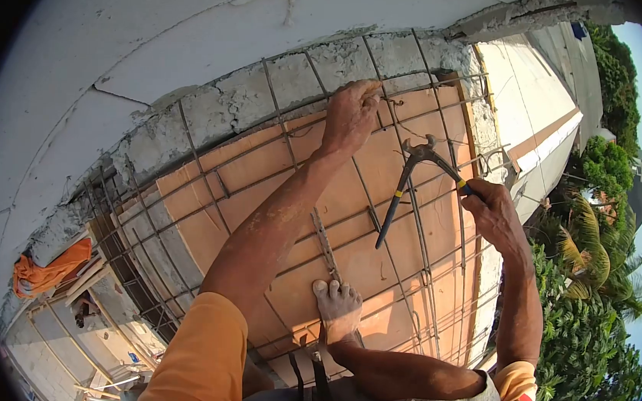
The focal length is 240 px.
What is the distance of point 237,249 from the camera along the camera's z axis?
0.247m

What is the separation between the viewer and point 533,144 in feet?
11.905

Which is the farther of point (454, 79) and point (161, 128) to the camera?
point (454, 79)

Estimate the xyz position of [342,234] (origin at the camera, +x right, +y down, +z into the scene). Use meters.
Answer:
(0.042, 0.066, 0.445)

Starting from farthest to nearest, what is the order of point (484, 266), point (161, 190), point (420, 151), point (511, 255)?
point (484, 266) → point (161, 190) → point (420, 151) → point (511, 255)

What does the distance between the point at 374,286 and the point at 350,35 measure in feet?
1.706

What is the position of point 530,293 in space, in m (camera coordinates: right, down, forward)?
(0.283, 0.123, 0.203)

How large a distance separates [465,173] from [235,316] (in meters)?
0.538

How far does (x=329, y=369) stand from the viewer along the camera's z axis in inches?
21.04

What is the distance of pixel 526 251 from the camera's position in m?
0.208

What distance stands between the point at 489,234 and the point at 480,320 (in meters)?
0.655

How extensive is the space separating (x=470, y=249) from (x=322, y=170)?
1.652ft

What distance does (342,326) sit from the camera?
43.8 centimetres

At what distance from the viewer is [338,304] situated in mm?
452

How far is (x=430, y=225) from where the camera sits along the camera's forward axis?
0.485 m

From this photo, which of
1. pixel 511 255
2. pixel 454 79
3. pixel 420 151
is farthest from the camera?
pixel 454 79

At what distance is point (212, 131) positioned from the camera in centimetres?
36.3

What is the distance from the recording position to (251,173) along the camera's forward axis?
39.0 cm

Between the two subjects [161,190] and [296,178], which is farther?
[161,190]

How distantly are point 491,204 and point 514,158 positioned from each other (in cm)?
506.3

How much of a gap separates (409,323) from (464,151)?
18.65 inches

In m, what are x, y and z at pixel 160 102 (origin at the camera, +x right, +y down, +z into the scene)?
(-0.260, -0.160, 0.290)

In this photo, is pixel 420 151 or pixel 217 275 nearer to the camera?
pixel 217 275
